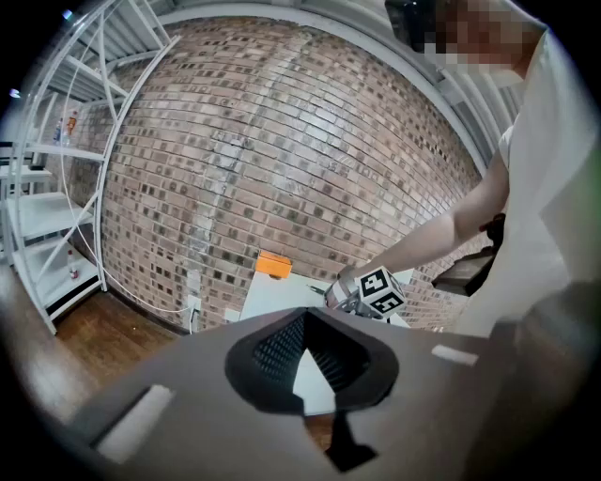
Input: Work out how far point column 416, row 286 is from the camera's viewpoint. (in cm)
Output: 101.1 cm
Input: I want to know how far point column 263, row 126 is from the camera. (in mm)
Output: 580 mm
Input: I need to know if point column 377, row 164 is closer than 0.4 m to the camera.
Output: No
